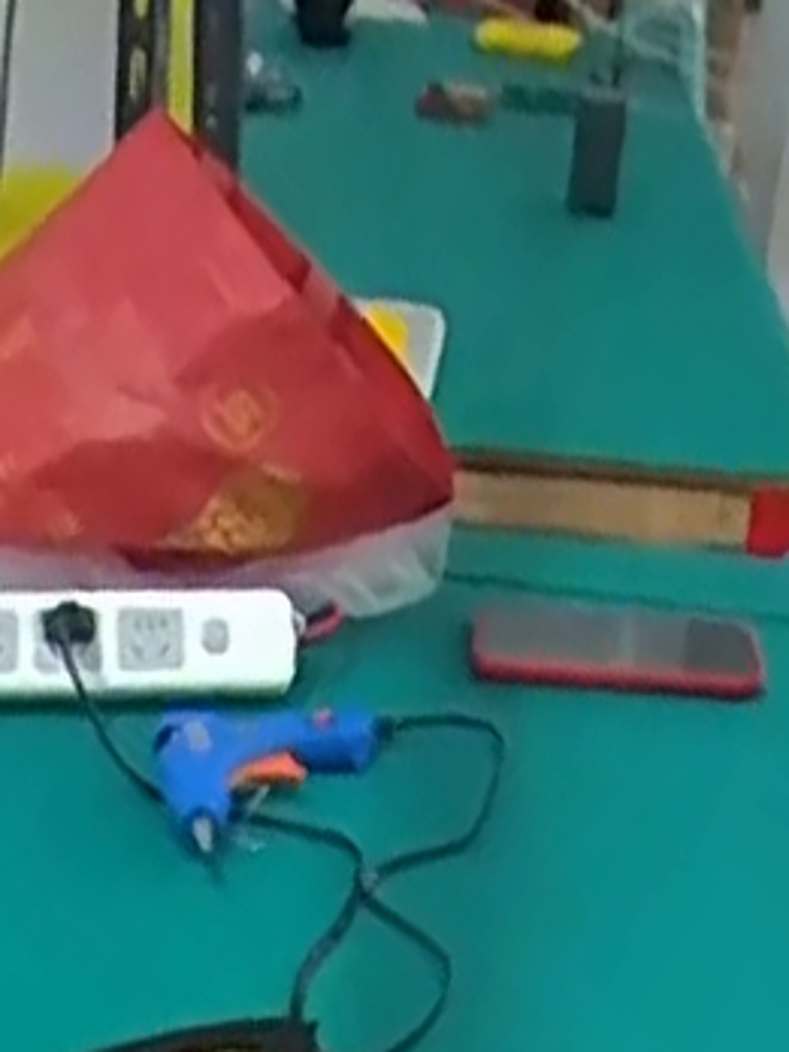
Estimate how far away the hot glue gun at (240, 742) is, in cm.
96.5
